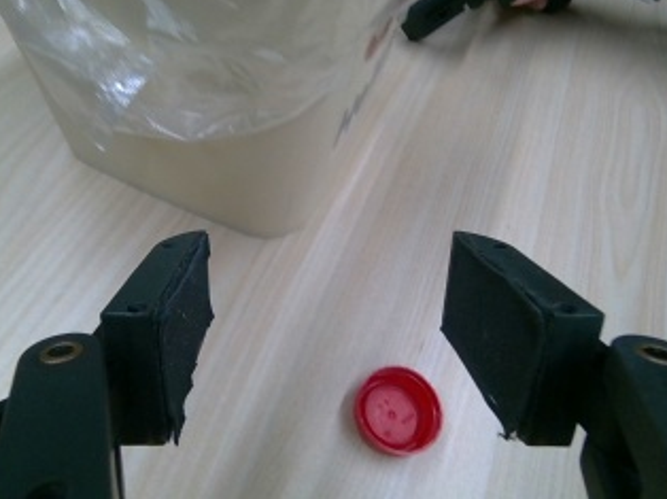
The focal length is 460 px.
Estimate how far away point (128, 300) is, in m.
0.076
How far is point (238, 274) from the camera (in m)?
0.214
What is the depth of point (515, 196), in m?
0.253
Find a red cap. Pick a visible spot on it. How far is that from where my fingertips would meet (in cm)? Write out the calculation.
Where the fingertips would meet: at (330, 275), depth ≈ 11.4 cm
Red cap: at (398, 415), depth ≈ 18.2 cm
Ahead = object depth - fingertip depth = 18.2 - 11.4 = 6.8 cm
Right of the fingertips ≈ 3.3 cm
Down from the fingertips ≈ 6.0 cm
Straight-line distance = sqrt(ahead^2 + right^2 + down^2) = sqrt(6.8^2 + 3.3^2 + 6.0^2) = 9.7 cm
